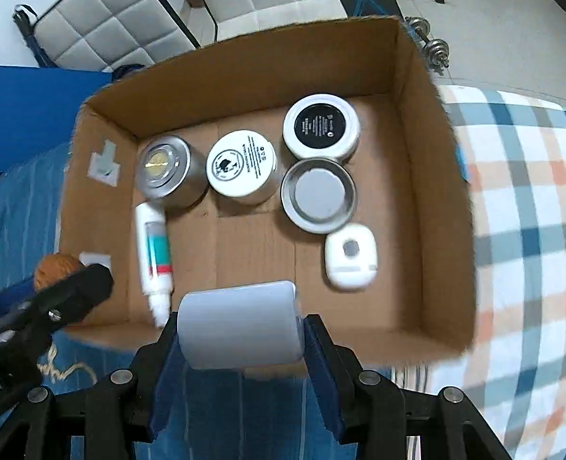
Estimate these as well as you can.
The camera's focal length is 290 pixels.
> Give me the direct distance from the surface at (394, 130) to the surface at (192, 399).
About 351 mm, straight-line.
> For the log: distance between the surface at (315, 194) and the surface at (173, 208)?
That's roughly 162 mm.
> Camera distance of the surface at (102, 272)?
Roughly 123 mm from the viewpoint.
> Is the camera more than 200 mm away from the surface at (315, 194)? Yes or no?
yes
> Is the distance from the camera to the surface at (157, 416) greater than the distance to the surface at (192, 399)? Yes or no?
no
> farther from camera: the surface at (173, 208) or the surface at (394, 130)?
The surface at (173, 208) lies farther out.
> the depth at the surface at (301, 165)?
About 241 mm from the camera.
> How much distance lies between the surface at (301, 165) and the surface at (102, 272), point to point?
It's about 173 mm.
